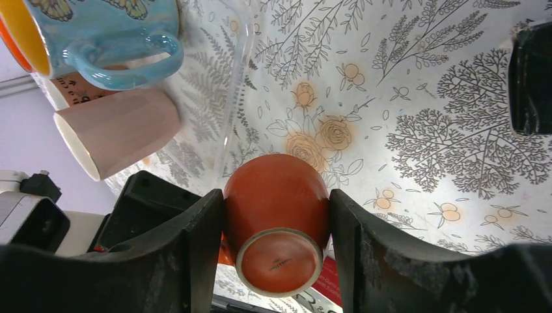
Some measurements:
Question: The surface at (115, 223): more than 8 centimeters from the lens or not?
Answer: Yes

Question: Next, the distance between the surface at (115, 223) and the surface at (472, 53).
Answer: 24.7 centimeters

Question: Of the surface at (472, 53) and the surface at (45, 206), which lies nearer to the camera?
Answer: The surface at (472, 53)

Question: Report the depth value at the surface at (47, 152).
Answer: 76.4 centimeters

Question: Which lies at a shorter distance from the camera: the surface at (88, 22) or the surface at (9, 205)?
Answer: The surface at (9, 205)

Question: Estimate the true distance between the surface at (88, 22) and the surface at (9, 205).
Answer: 13.6 centimeters

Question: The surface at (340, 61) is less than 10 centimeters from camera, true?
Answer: No

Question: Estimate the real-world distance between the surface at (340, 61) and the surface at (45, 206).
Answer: 21.0 centimeters

